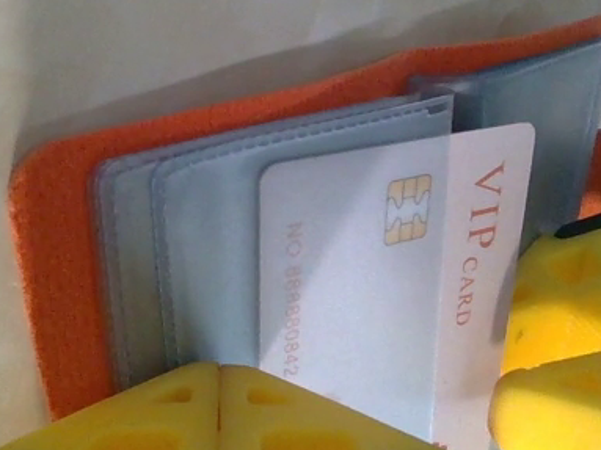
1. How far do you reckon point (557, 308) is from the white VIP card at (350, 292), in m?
Just about 0.055 m.
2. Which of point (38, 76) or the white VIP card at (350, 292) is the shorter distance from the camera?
Point (38, 76) is closer.
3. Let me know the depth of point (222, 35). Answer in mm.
85 mm.
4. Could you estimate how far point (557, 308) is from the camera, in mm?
Approximately 134 mm.
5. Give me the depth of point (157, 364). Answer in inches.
Close to 3.4 in.
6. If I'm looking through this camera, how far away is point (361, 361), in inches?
Depth: 4.2 in.
